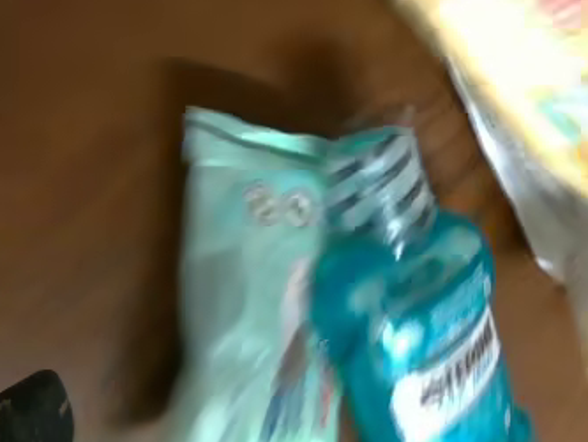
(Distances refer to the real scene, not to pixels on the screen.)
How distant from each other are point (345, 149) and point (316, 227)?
31 millimetres

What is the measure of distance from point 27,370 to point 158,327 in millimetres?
39

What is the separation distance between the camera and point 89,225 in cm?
18.4

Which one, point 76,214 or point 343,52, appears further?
point 343,52

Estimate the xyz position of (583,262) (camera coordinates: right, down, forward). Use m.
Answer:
(0.114, 0.016, 0.215)

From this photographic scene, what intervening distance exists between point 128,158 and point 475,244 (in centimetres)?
12.4

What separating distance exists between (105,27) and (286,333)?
0.365ft

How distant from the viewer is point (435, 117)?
234mm

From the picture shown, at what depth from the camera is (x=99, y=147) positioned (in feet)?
0.600

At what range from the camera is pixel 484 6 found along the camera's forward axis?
0.519 ft

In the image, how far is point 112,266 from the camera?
0.189m

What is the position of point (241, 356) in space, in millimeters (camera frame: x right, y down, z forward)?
(-16, 42, 184)

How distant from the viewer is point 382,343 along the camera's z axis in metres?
0.192

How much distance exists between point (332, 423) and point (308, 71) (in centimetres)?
12.8

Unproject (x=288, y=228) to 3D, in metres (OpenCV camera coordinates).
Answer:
(-0.001, 0.002, 0.189)

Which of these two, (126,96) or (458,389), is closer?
(126,96)

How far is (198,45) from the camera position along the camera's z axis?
0.191 m

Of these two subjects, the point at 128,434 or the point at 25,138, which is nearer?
the point at 25,138

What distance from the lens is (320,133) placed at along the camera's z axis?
213 millimetres

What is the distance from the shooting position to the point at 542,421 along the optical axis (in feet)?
0.924

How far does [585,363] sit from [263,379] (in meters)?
0.196
